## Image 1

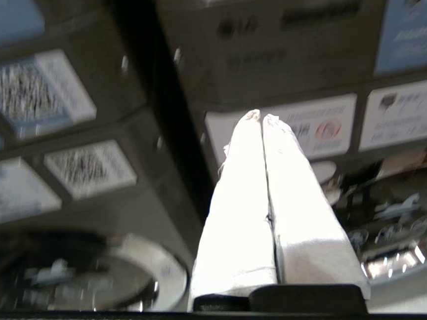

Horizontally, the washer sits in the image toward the left.
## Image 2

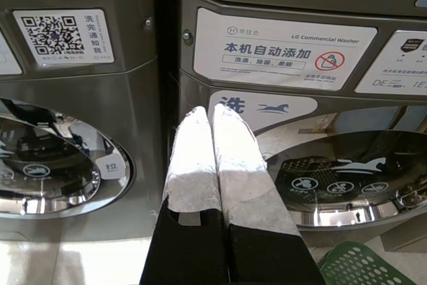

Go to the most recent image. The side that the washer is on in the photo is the right.
